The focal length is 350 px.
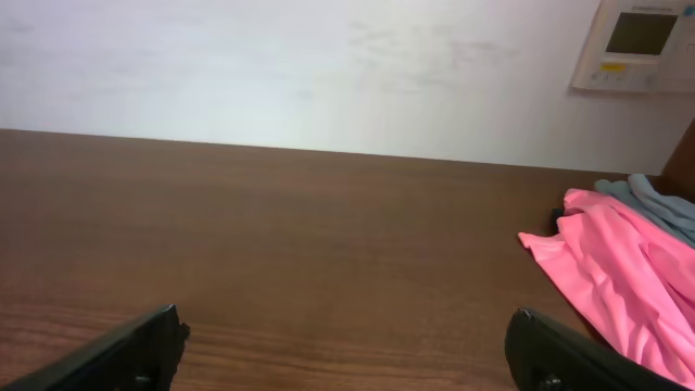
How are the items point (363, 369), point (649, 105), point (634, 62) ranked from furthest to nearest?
point (649, 105), point (634, 62), point (363, 369)

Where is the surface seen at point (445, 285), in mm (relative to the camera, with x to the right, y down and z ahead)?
(101, 91, 351)

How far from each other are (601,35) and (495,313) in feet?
1.497

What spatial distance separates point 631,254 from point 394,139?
14.46 inches

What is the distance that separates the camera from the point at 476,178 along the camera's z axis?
57.1 centimetres

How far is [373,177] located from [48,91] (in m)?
0.567

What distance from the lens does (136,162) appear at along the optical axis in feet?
1.809

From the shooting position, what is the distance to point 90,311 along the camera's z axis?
0.981 feet

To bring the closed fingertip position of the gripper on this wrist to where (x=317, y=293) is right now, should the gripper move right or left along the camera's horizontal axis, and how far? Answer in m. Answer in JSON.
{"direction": "left", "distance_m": 0.025}

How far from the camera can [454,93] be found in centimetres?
57.0

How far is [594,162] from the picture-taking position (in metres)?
0.618

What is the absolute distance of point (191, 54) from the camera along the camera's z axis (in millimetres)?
554

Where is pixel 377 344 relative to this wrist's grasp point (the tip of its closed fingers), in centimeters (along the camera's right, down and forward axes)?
(2.7, 8.8, 19.2)

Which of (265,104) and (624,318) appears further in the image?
(265,104)

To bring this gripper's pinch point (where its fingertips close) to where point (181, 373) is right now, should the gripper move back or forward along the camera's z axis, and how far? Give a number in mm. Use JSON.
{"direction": "forward", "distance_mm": 160}

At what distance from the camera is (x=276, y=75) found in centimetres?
56.6

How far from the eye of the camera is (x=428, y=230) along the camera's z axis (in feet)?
1.426

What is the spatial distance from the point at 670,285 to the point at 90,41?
799 mm

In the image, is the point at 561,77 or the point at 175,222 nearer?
the point at 175,222

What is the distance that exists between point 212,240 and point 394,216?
22.4 cm

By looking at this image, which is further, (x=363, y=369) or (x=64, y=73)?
(x=64, y=73)

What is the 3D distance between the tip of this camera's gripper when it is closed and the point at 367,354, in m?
0.206

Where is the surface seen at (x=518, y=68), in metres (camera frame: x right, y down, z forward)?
(0.272, -0.195, 0.546)

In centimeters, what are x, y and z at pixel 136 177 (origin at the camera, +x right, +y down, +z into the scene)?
(-30.3, -2.4, 50.9)

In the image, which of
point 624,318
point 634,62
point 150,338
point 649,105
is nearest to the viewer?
point 150,338

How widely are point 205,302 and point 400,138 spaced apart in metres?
0.417

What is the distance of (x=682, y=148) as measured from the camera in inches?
23.09
